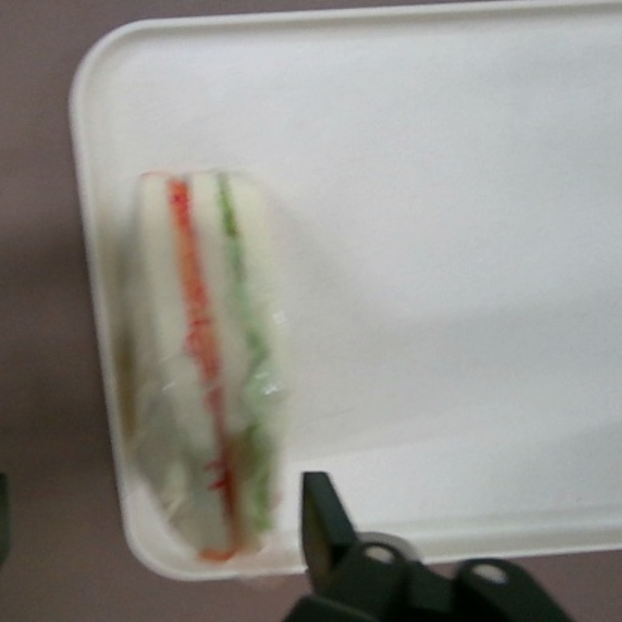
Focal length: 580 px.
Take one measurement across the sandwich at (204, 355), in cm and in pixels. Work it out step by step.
Real span ≈ 15.3 cm
Edge pixels: (204, 172), (204, 558)
Apparent span = 558 - 172 = 386 px
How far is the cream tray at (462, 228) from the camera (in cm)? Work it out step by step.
Real span ≈ 26.3 cm
Edge pixels: (383, 9), (413, 543)
Apparent span = √((413 - 383)² + (543 - 9)²) = 535 px
Depth = focal length · real span / apparent span = 580 · 26.3 / 535 = 28.5 cm
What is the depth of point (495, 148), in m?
0.254
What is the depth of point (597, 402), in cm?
29.1
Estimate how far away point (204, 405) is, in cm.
20.1
